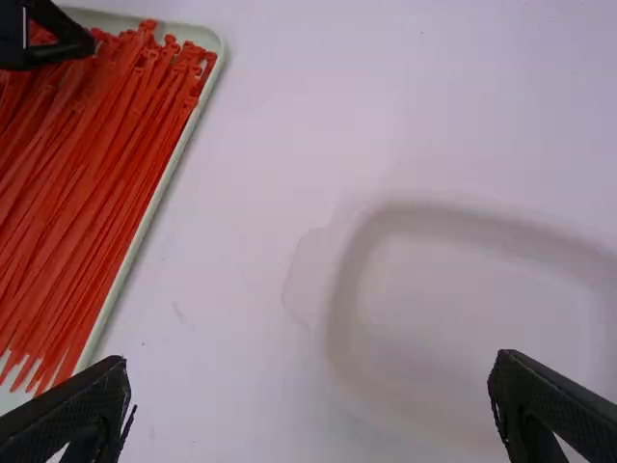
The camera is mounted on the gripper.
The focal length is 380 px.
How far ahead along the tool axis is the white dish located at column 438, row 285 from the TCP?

It's 5.9 in.

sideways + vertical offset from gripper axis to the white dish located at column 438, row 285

It's 3.4 in to the right and 2.8 in down.

